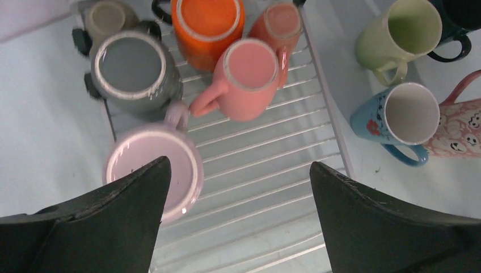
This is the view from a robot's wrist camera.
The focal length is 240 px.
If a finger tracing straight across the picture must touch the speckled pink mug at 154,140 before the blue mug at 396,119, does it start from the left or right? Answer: left
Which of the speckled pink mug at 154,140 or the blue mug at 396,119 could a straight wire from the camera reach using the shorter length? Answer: the speckled pink mug
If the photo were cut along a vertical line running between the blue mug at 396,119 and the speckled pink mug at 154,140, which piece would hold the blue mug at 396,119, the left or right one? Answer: right
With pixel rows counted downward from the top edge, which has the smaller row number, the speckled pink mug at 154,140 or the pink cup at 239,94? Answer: the pink cup
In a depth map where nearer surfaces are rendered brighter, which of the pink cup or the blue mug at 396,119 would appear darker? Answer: the blue mug
